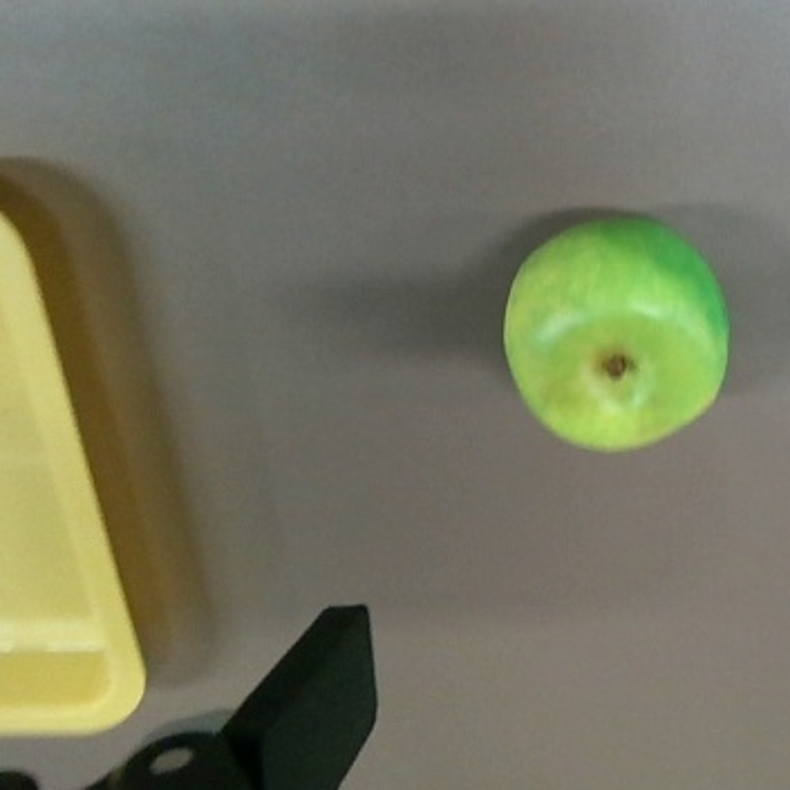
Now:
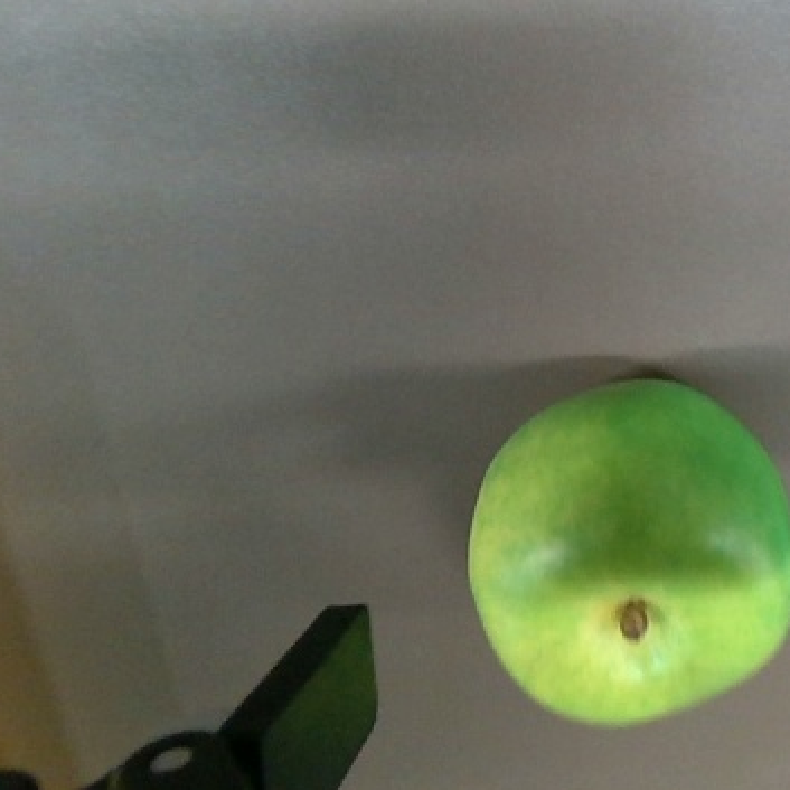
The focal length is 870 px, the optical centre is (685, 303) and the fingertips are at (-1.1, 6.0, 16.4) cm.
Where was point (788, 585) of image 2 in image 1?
[722, 347]
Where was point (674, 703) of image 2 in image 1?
[643, 431]
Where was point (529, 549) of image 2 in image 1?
[547, 312]
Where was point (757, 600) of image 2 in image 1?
[699, 353]
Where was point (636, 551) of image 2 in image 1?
[619, 314]
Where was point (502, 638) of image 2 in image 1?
[527, 376]
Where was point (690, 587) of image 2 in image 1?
[654, 341]
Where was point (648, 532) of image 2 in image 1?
[627, 302]
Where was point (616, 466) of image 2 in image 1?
[607, 257]
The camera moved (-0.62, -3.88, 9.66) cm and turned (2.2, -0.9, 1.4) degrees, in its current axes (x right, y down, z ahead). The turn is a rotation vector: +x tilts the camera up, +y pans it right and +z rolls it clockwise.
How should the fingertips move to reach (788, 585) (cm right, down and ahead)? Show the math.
Match in image 1: (722, 347)
Lens distortion: small
Without the rotation = (722, 347) rotated by (-2.2, 0.9, -1.4) degrees = (737, 380)
Shift in y = 380 − 585 = -205 px
Pixels from centre = 380 − 303 = 77 px
Depth = (focal length × move down − pixels from centre × move ahead) / shift = (870 × (-3.88) − 77 × 9.66) / (-205) = (-3375.6 − 743.82) / (-205) = -4119.42 / (-205) = 20.1 cm
Right of the camera = (x − centre x) × depth / focal length = (788 − 685) × 20.1 / 870 = 2.4 cm
Down from the camera = (y − centre y) × depth / focal length = (585 − 303) × 20.1 / 870 = 6.5 cm
From the fingertips = (right, down, depth) − fingertips = (2.4, 6.5, 20.1) − (-1.1, 6.0, 16.4) = (3.5, 0.5, 3.7) cm
Is that point where the fingertips would close? no
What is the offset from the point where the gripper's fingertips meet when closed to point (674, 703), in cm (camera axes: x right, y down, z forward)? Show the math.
Match in image 1: (643, 431)
Lens distortion: small
Without the rotation = (643, 431) rotated by (-2.2, 0.9, -1.4) degrees = (660, 466)
Shift in y = 466 − 703 = -237 px
Pixels from centre = 466 − 303 = 163 px
Depth = (focal length × move down − pixels from centre × move ahead) / shift = (870 × (-3.88) − 163 × 9.66) / (-237) = (-3375.6 − 1574.58) / (-237) = -4950.18 / (-237) = 20.9 cm
Right of the camera = (x − centre x) × depth / focal length = (674 − 685) × 20.9 / 870 = -0.3 cm
Down from the camera = (y − centre y) × depth / focal length = (703 − 303) × 20.9 / 870 = 9.6 cm
From the fingertips = (right, down, depth) − fingertips = (-0.3, 9.6, 20.9) − (-1.1, 6.0, 16.4) = (0.8, 3.6, 4.5) cm
Is that point where the fingertips would close? no
